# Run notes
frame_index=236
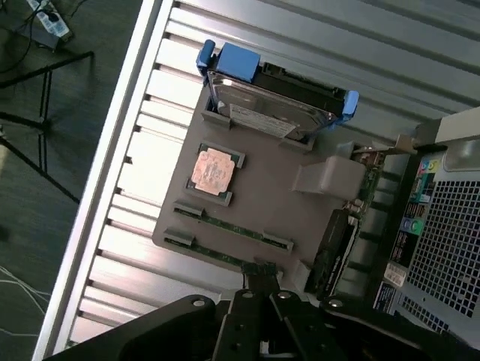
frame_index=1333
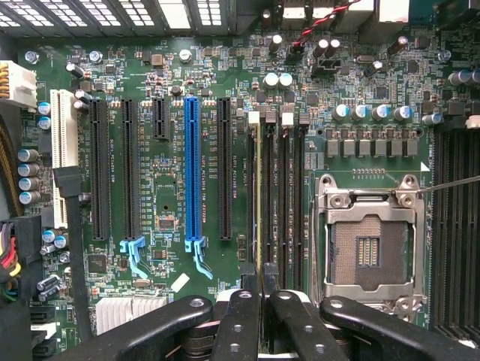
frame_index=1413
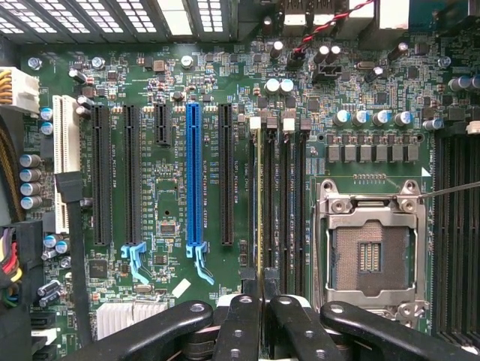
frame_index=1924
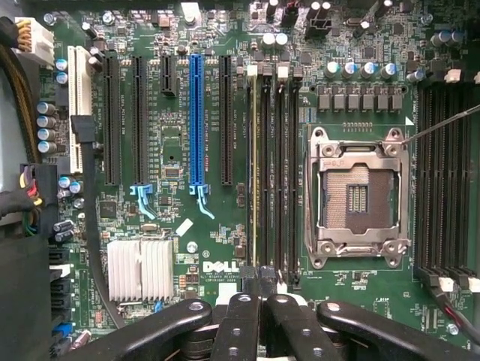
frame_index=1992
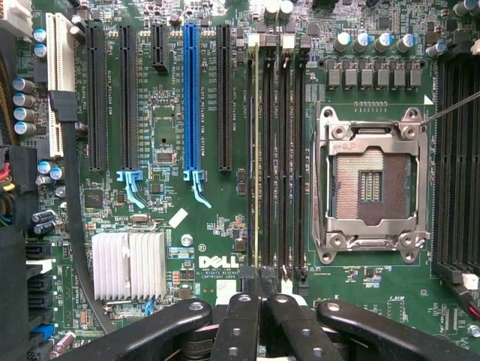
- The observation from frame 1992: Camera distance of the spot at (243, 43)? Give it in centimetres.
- Looks like 19.3 cm.
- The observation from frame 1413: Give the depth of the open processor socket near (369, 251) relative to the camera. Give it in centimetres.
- That's 19.9 cm.
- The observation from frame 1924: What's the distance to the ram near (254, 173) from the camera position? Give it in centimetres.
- Depth: 21.5 cm.
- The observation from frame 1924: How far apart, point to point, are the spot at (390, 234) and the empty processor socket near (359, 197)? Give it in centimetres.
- I'd say 3.5 cm.
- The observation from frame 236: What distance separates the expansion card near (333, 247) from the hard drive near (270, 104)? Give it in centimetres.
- It comes to 15.9 cm.
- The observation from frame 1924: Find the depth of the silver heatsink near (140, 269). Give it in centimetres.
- It's about 21.4 cm away.
